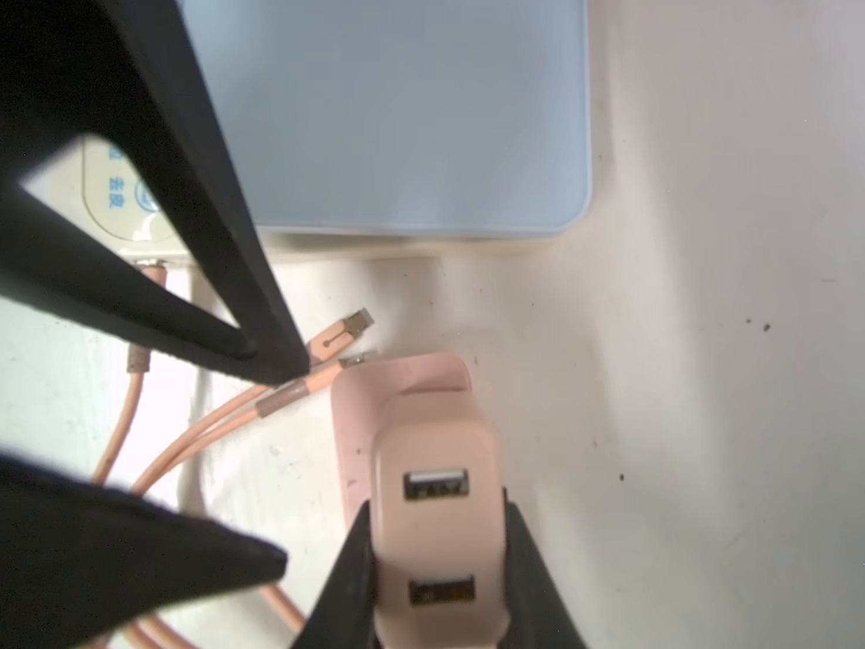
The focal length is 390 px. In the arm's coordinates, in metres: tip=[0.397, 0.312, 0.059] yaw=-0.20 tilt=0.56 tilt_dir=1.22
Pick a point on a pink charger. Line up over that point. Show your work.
Pink charger: at (436, 435)
Where the gripper would land: (442, 522)
Error right in the picture ≈ -0.003 m
Error up in the picture ≈ 0.025 m
Picture right, in the arm's axes = (cos(yaw), sin(yaw)) = (cos(-0.20), sin(-0.20)) = (0.980, -0.199)
Picture up, in the arm's axes = (-sin(yaw), cos(yaw)) = (0.199, 0.980)
Move = error right × picture right + error up × picture up = -0.003 × (0.980, -0.199) + 0.025 × (0.199, 0.980) = (0.002, 0.025) m
Goal = tip + move = (0.397, 0.312) + (0.002, 0.025) = (0.399, 0.337) m
Length of the move = √(0.002² + 0.025²) = 0.025 m
Already lined up (within 0.02 m)? 0.025 ≥ 0.02, so no
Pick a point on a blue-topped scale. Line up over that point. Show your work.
Blue-topped scale: at (391, 88)
Where the gripper would land: (442, 522)
Error right in the picture ≈ -0.014 m
Error up in the picture ≈ 0.111 m
Picture right, in the arm's axes = (cos(yaw), sin(yaw)) = (cos(-0.20), sin(-0.20)) = (0.980, -0.199)
Picture up, in the arm's axes = (-sin(yaw), cos(yaw)) = (0.199, 0.980)
Move = error right × picture right + error up × picture up = -0.014 × (0.980, -0.199) + 0.111 × (0.199, 0.980) = (0.008, 0.112) m
Goal = tip + move = (0.397, 0.312) + (0.008, 0.112) = (0.405, 0.424) m
Length of the move = √(0.008² + 0.112²) = 0.112 m
Already lined up (within 0.02 m)? 0.112 ≥ 0.02, so no
